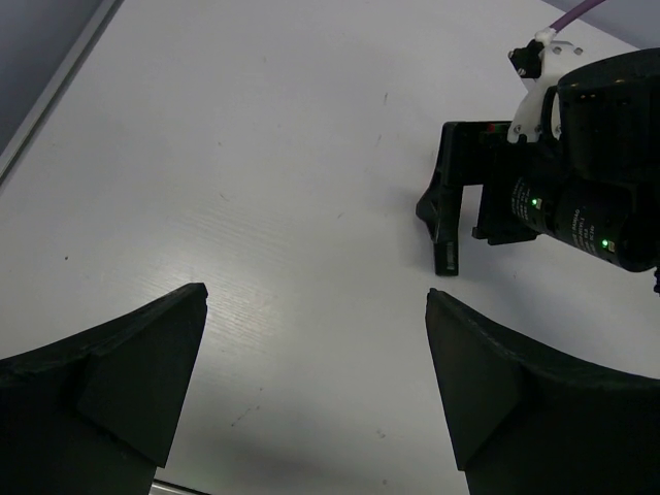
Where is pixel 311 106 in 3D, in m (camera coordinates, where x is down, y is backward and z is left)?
(-0.157, -0.439, 0.020)

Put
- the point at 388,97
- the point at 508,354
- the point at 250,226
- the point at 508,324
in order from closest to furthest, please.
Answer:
the point at 508,354
the point at 250,226
the point at 508,324
the point at 388,97

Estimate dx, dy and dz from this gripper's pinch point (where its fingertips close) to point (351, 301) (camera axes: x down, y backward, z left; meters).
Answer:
(0.032, -0.244, -0.027)

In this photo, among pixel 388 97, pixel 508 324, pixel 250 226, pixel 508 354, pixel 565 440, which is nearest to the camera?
pixel 565 440

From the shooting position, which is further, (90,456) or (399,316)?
(399,316)

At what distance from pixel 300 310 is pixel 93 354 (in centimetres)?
30.1

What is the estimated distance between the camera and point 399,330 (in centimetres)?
39.8

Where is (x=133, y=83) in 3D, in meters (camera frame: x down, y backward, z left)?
(-0.168, -0.400, 0.196)

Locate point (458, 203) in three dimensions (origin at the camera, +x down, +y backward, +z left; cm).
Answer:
(-4.0, -33.9, -10.8)

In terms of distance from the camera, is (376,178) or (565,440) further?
(376,178)

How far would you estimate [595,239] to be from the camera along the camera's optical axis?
239 millimetres

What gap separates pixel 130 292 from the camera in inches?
13.84

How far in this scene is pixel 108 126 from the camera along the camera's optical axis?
0.383 m

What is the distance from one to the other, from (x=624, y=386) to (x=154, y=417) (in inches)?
4.21

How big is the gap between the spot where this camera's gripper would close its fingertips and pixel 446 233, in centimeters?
23.1

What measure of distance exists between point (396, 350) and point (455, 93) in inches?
12.43

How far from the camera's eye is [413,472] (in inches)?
14.44

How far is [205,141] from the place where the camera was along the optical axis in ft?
1.317

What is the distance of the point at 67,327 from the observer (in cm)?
33.4

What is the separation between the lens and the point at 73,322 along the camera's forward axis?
1.101 ft

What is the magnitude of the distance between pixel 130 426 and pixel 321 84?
0.422 meters

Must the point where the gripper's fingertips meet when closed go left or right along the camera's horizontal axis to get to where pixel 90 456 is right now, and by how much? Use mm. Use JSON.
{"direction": "left", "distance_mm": 42}

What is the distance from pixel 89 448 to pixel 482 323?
9.4 centimetres

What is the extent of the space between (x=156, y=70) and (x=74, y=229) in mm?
180

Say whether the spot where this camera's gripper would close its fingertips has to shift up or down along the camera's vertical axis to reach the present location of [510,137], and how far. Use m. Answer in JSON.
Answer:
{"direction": "up", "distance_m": 0.101}

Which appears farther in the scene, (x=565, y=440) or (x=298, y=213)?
(x=298, y=213)

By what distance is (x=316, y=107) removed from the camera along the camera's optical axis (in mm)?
440
